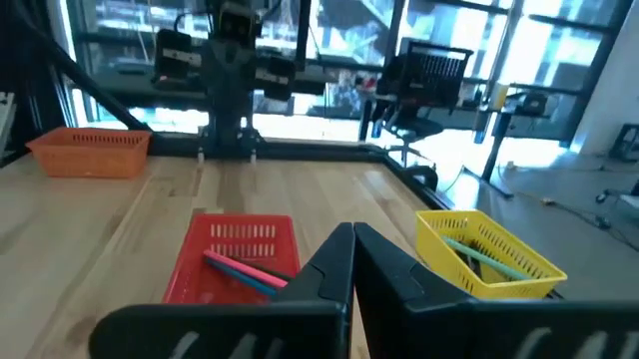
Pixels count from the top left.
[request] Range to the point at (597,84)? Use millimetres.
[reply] Somewhere near 4006 mm.
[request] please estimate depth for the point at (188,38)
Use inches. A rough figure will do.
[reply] About 17 in.
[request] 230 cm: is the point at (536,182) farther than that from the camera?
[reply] yes
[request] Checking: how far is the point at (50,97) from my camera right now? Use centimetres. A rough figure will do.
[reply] 59 cm, roughly.
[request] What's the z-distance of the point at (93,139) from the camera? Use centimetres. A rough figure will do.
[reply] It's about 60 cm away.
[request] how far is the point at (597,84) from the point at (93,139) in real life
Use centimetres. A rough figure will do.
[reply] Close to 525 cm.
